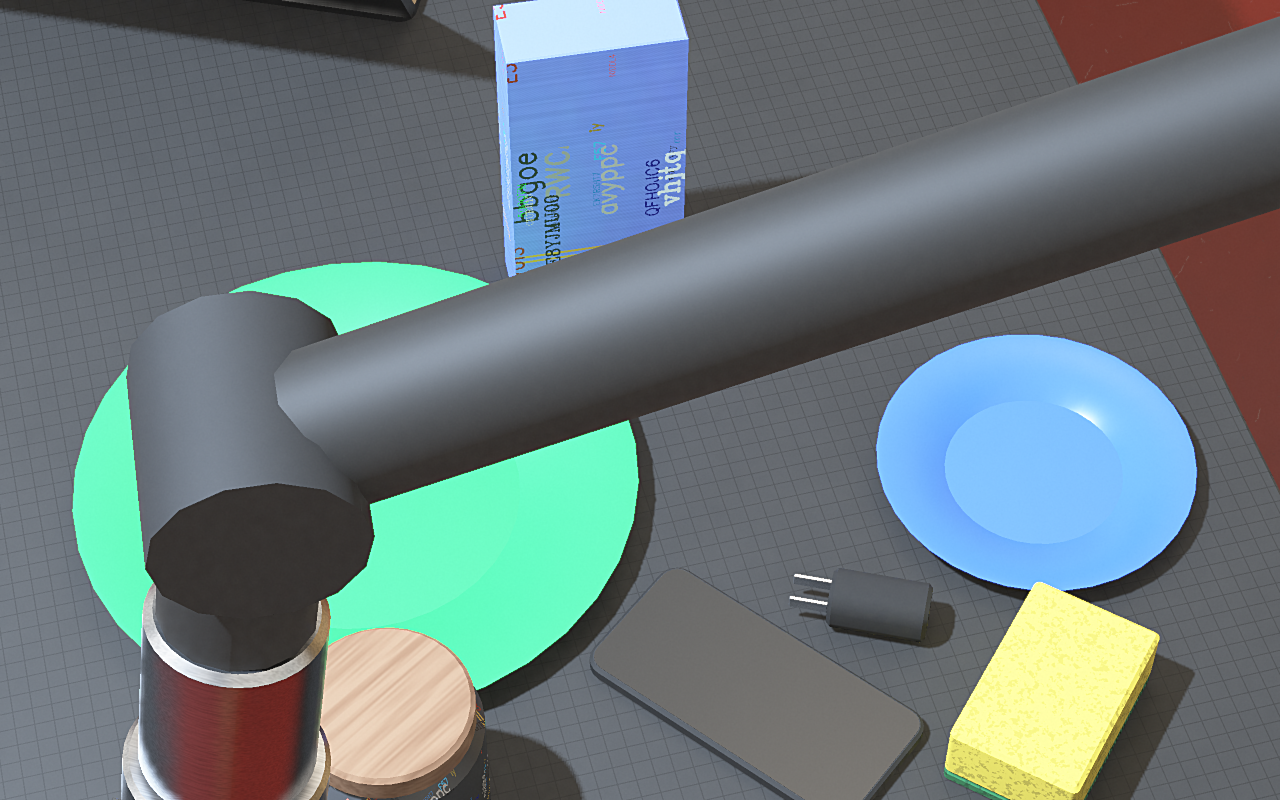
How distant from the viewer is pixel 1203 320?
2.654 metres

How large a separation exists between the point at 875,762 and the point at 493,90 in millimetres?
461

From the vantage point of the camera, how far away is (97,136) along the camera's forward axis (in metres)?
1.533

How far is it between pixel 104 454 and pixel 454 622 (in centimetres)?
19.4

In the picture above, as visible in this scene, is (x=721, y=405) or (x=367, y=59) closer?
(x=721, y=405)

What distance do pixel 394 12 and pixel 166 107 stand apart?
134mm

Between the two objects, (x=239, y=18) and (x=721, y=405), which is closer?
(x=721, y=405)

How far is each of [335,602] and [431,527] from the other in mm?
61

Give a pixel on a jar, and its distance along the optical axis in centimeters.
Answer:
[402, 720], 119.6 centimeters

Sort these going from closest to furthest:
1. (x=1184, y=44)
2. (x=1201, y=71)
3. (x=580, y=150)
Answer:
(x=1201, y=71)
(x=580, y=150)
(x=1184, y=44)

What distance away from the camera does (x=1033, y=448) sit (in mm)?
1404

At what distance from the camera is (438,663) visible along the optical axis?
3.981 feet

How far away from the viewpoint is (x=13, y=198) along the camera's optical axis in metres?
1.505

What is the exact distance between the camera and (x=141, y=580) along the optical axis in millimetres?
1342

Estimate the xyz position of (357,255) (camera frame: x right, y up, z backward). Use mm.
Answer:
(-145, 74, -1483)

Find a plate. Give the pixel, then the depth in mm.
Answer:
[1036, 462], 1399 mm

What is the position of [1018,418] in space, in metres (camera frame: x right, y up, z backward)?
(0.186, -0.009, -1.415)

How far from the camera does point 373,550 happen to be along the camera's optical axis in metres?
1.365

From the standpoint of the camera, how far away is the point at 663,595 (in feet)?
4.412
